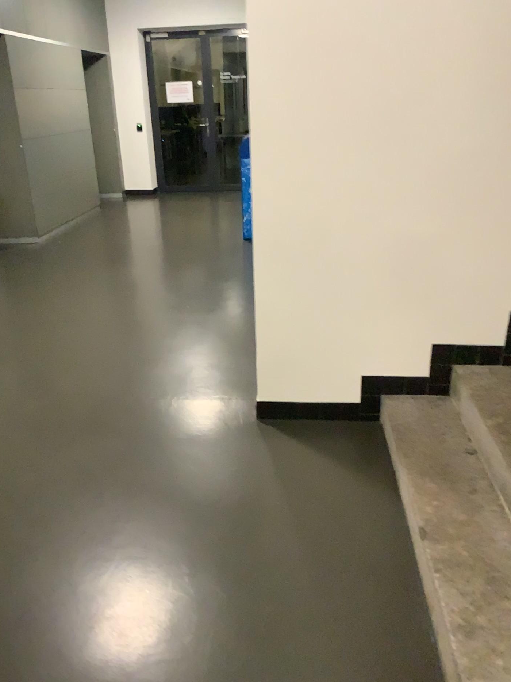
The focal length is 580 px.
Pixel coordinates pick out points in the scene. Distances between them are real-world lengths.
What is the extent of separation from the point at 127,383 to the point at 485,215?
6.53 feet

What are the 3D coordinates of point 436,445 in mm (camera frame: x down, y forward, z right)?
(409, 2281, 705)

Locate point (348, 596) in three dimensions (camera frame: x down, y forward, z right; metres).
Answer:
(0.78, 1.80, 0.29)

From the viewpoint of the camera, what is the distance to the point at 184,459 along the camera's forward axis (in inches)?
98.4

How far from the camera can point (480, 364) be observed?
8.32 feet

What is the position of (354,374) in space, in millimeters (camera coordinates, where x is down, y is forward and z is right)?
(154, 2660, 450)

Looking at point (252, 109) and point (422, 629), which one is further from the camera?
point (252, 109)

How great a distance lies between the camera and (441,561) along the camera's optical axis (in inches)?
68.5

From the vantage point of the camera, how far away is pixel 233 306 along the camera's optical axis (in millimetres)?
4367

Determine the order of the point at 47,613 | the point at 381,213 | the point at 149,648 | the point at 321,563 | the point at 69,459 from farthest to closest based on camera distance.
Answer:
1. the point at 69,459
2. the point at 381,213
3. the point at 321,563
4. the point at 47,613
5. the point at 149,648

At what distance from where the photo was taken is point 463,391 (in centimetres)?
235

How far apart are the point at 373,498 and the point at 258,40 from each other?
1780 mm

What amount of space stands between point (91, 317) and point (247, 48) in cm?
239

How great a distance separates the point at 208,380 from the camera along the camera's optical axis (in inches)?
127

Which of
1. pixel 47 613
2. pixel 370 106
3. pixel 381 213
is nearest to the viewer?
pixel 47 613

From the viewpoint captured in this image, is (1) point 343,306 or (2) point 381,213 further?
(1) point 343,306

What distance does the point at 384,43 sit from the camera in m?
2.13

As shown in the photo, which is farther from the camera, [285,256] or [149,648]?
[285,256]

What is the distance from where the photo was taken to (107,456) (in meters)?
2.54

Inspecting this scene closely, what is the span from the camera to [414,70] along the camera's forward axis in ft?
7.07

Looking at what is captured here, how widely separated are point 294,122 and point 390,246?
0.63 meters

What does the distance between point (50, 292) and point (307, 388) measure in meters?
2.71

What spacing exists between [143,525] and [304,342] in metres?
1.03
